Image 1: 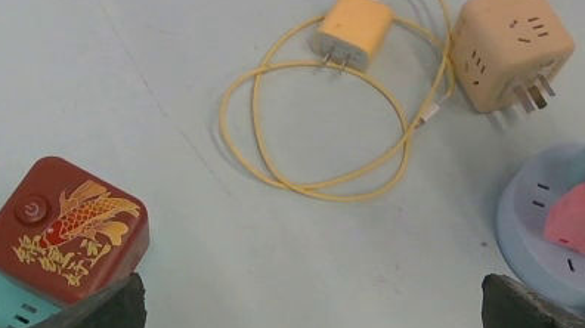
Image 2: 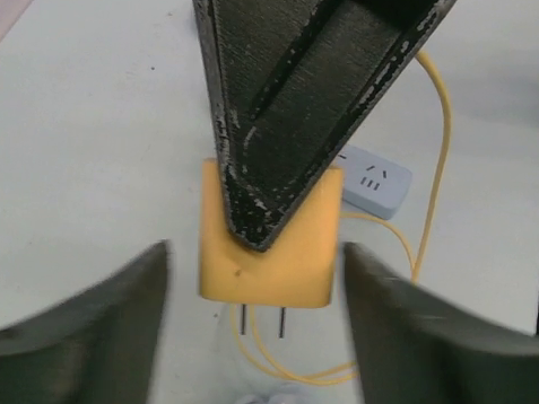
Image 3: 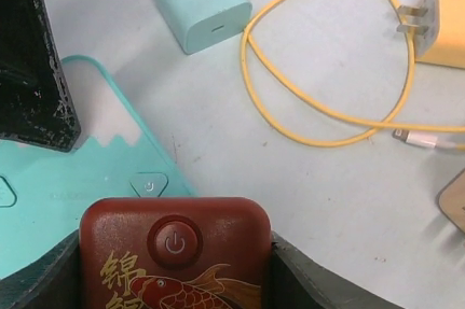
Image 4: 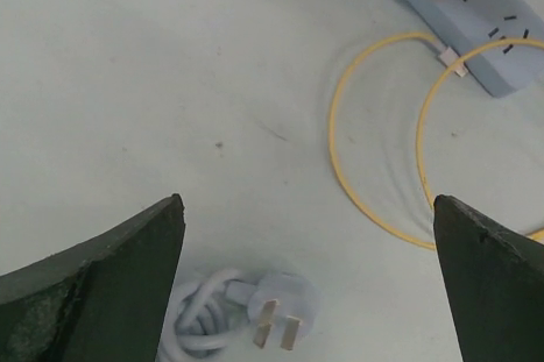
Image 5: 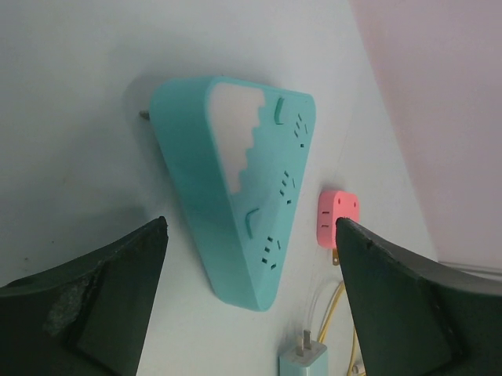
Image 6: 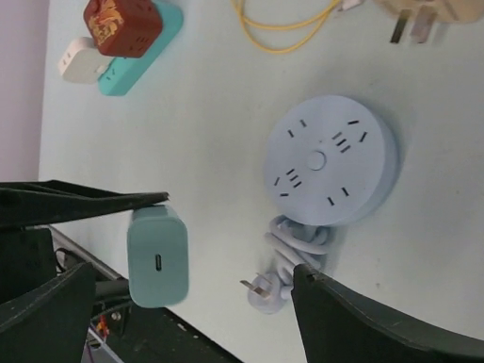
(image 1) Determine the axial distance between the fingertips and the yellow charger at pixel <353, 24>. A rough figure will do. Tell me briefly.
About 27 cm.
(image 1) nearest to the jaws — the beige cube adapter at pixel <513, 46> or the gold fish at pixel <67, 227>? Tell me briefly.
I'd say the gold fish.
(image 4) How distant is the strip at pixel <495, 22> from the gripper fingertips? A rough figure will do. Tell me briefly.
roughly 19 cm
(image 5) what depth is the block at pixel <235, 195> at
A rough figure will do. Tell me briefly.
Somewhere near 14 cm.
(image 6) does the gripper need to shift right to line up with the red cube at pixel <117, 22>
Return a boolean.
false
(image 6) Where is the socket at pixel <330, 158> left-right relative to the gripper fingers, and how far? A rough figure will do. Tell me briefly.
10 cm to the right, more or less.
